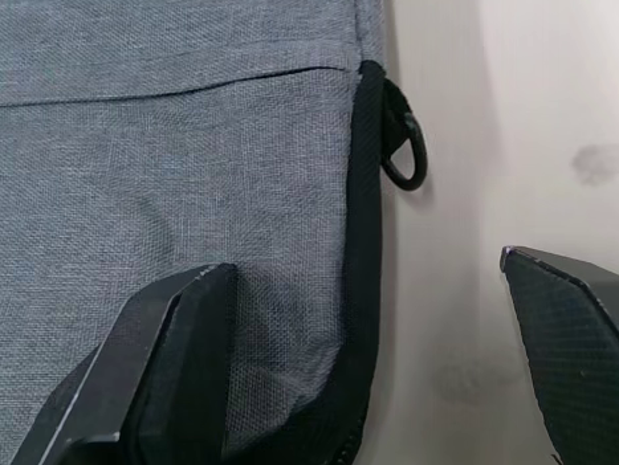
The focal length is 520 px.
By my estimate, the spot at [129, 72] is 123 mm from the camera.
By my estimate, the spot at [603, 17] is 135 mm from the camera.
By my estimate, the spot at [27, 323] is 101 mm from the camera.
By my estimate, the spot at [139, 282] is 102 mm from the camera.
By my estimate, the spot at [236, 408] is 92 mm from the camera.
By my estimate, the spot at [582, 182] is 121 mm from the camera.
Relative to the camera, the spot at [88, 74] sits at a depth of 124 mm.
